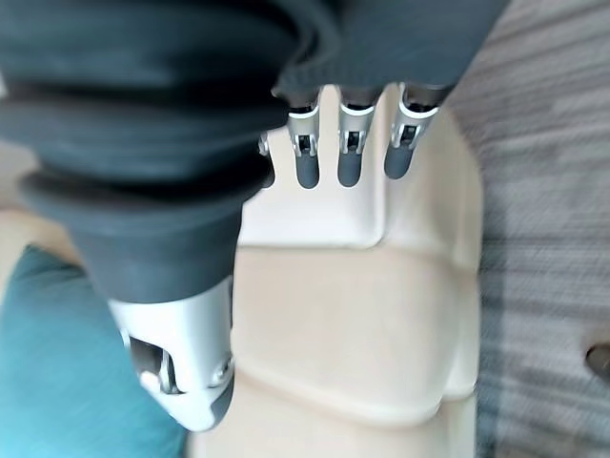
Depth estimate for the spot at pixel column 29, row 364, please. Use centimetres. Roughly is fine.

47 centimetres

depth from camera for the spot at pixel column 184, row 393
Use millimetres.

88 millimetres

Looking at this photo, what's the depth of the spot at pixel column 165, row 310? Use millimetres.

70 millimetres

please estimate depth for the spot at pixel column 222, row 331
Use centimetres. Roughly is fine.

9 centimetres

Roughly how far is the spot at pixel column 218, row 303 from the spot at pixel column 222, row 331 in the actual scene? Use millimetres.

12 millimetres

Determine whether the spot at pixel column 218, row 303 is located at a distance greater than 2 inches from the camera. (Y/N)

Y

